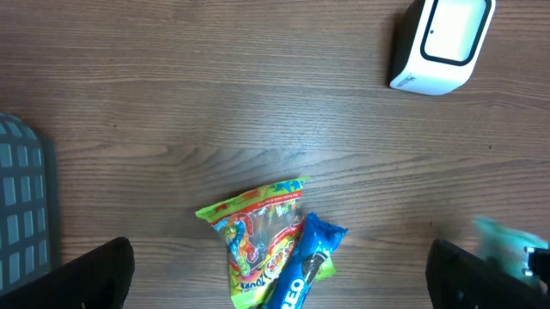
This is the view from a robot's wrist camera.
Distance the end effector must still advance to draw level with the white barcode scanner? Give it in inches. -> 12.0
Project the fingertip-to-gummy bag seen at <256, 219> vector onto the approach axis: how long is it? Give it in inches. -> 7.5
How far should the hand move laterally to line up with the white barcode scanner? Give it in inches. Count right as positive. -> 8.2
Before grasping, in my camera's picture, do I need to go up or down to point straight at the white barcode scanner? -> up
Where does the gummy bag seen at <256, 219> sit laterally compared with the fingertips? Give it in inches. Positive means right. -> -0.9
